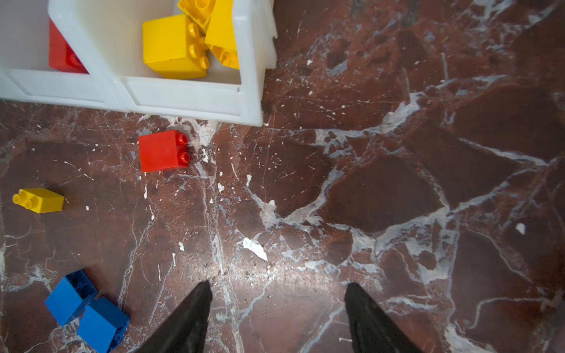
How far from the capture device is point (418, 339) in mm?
157

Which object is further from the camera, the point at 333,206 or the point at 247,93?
the point at 333,206

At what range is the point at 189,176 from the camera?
0.635 ft

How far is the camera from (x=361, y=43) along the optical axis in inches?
6.50

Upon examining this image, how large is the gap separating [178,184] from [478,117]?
10.11 inches

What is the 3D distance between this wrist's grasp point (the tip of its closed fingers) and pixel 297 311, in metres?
0.102

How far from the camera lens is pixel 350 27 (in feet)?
0.547

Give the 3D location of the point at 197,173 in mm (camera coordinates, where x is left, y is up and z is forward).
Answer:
(75, 3, 192)

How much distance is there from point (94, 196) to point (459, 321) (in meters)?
0.350

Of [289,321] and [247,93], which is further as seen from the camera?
[289,321]

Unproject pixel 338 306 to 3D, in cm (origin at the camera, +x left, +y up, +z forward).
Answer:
(-5.4, -10.2, 16.8)

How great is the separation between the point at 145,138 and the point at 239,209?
0.106 m

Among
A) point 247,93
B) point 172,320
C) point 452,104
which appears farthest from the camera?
point 452,104

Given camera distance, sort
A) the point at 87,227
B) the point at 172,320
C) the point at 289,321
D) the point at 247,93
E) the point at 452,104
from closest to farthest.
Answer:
the point at 172,320 < the point at 247,93 < the point at 452,104 < the point at 289,321 < the point at 87,227

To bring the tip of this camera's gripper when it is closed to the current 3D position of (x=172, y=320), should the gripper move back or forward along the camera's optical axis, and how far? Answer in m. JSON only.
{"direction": "back", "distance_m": 0.024}

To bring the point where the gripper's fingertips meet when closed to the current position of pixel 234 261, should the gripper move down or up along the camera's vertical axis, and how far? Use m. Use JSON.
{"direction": "down", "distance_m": 0.023}

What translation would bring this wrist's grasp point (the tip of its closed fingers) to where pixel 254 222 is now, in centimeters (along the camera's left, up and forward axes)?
(1.8, 1.2, 8.7)

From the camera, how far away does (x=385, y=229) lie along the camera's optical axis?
162 mm

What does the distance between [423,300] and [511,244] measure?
0.240 ft

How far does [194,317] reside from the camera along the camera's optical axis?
0.250ft

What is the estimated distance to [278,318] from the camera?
17.7cm

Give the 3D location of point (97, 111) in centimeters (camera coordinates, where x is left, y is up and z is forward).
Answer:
(19.0, 6.6, 21.3)

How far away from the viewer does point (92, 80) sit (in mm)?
159

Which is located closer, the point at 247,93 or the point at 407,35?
the point at 247,93

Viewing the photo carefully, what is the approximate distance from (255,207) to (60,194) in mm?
225

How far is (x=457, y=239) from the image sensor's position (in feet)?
0.500

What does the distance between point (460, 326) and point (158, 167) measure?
0.275m
